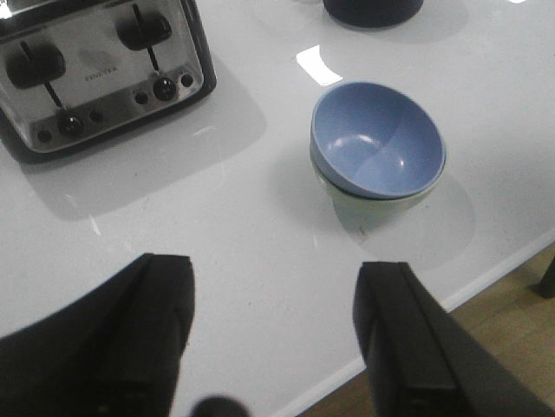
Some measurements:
Prompt: The blue bowl — how wide is it in reality in mm?
Response: Somewhere near 130 mm.

